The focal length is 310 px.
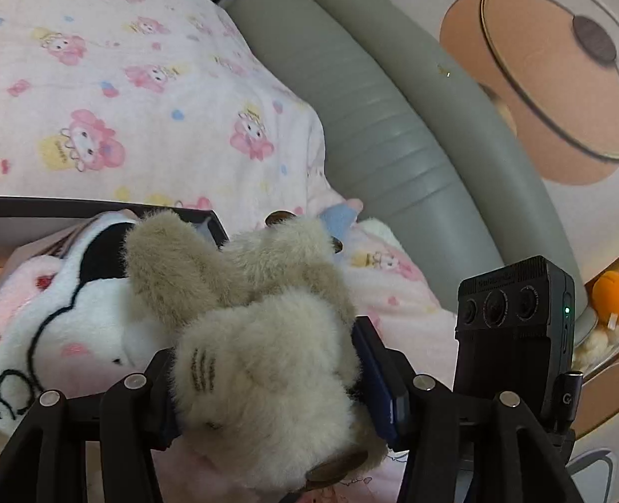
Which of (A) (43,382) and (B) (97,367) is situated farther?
(B) (97,367)

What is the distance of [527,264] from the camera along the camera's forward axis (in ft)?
0.434

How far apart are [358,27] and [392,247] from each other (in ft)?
2.359

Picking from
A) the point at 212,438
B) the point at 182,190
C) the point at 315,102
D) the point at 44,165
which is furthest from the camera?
the point at 315,102

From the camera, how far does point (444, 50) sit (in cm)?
71.0

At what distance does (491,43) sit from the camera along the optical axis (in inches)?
27.57

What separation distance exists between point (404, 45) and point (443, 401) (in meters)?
0.918

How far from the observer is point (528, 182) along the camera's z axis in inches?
23.81

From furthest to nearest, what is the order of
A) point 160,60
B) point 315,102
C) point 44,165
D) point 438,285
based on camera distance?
1. point 315,102
2. point 438,285
3. point 160,60
4. point 44,165

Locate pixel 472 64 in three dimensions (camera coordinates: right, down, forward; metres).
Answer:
(0.534, -0.578, 0.739)

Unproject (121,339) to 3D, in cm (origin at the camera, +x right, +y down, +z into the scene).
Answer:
(-8.6, 4.2, 11.9)

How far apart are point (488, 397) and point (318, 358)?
115 millimetres

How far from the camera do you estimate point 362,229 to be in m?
0.546

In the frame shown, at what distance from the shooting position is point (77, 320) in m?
0.105

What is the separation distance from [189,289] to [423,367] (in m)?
0.378

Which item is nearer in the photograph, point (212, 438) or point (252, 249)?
point (212, 438)

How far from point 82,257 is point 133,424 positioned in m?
0.109

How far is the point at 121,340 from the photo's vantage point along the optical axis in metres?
0.119

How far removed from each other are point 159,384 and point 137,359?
53 millimetres

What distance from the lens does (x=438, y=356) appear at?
387 millimetres

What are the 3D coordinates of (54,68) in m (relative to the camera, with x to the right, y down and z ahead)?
(-0.302, -0.224, 0.223)

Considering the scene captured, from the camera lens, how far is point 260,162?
41.2 centimetres

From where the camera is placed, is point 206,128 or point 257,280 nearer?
point 257,280
